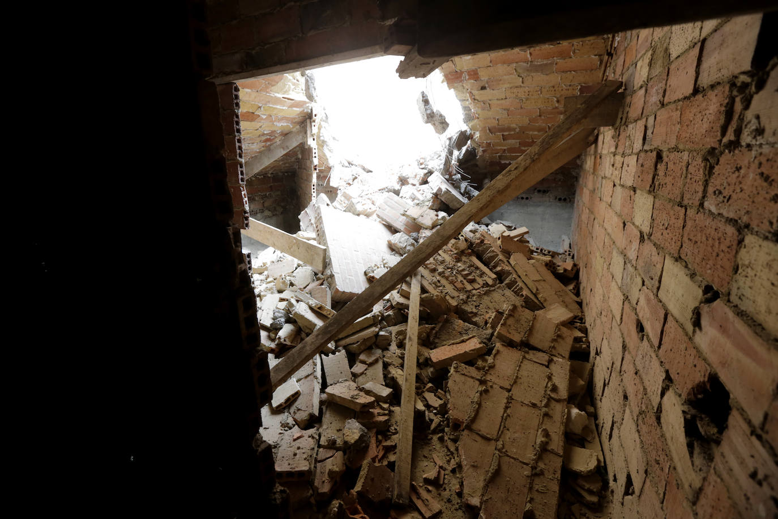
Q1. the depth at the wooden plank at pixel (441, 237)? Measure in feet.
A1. 7.4

